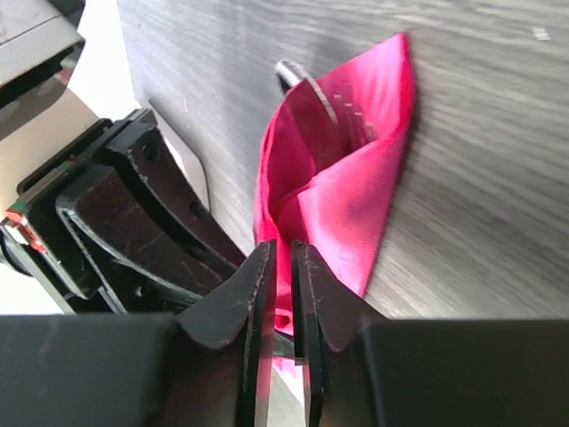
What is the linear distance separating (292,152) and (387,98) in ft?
0.14

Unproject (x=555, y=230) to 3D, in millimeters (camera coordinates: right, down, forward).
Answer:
(61, 4, 96)

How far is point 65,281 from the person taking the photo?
0.556 ft

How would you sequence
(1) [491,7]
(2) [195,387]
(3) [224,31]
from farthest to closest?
(3) [224,31], (1) [491,7], (2) [195,387]

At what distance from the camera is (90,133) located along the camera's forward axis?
0.591 ft

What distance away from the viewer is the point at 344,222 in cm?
14.9

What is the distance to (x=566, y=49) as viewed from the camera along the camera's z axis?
8.3cm

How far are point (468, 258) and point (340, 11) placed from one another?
88 mm

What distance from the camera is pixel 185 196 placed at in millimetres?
189

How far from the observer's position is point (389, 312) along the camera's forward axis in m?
0.17

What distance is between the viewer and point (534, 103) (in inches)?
3.63

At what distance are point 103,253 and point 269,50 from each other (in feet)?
0.37

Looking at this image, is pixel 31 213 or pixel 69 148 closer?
pixel 31 213

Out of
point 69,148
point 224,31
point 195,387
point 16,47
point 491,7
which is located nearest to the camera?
point 195,387

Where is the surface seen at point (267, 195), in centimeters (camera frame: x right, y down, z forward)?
(-0.6, -0.6, 15.6)

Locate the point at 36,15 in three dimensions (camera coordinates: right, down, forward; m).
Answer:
(-0.075, -0.060, 0.129)

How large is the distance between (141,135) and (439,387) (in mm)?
164

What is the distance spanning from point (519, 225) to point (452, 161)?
0.080 feet

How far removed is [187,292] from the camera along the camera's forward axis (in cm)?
17.8

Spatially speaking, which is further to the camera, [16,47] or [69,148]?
[69,148]

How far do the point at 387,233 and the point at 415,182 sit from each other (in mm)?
26

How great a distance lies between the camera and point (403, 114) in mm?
124
